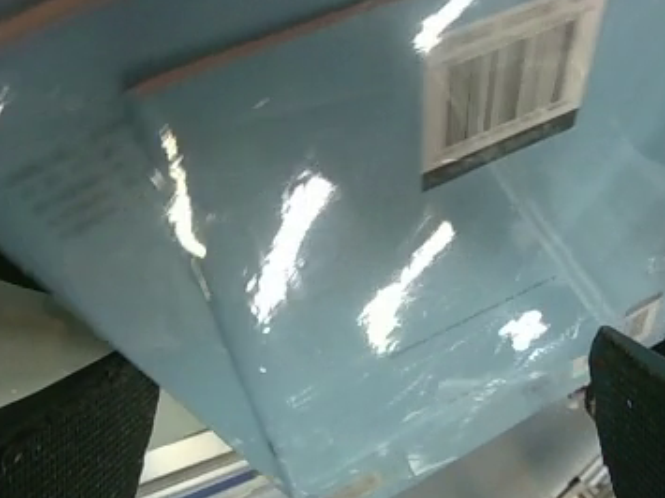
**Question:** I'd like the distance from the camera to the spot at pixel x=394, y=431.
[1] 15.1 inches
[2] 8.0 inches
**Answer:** [2]

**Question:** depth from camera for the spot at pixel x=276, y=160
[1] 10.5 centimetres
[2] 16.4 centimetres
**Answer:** [1]

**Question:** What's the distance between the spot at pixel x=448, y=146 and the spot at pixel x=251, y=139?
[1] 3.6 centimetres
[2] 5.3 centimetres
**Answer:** [1]

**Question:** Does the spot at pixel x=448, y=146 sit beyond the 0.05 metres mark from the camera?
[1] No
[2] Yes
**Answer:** [2]

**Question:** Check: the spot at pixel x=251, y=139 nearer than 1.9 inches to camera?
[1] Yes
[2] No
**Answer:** [2]

